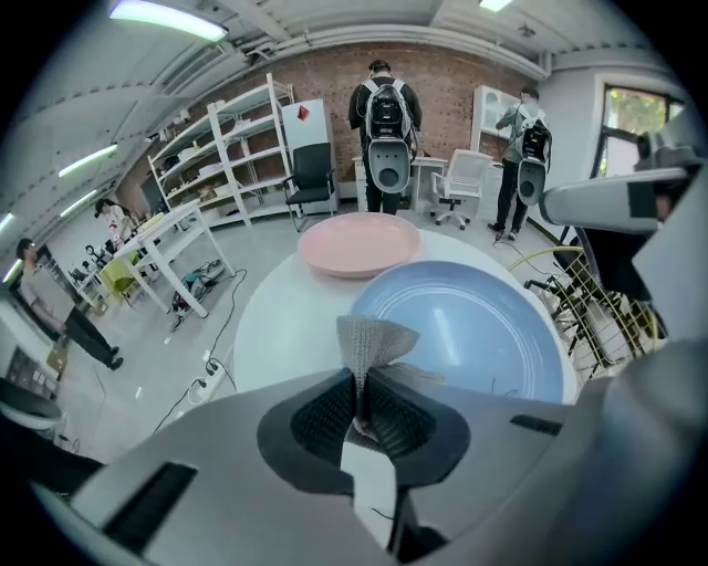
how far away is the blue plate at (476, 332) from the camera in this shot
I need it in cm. 19.0
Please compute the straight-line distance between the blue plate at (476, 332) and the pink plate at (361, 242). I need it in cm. 28.0
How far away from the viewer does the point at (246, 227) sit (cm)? 227.2
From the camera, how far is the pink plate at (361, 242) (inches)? 14.5
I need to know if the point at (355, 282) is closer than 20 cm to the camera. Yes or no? no
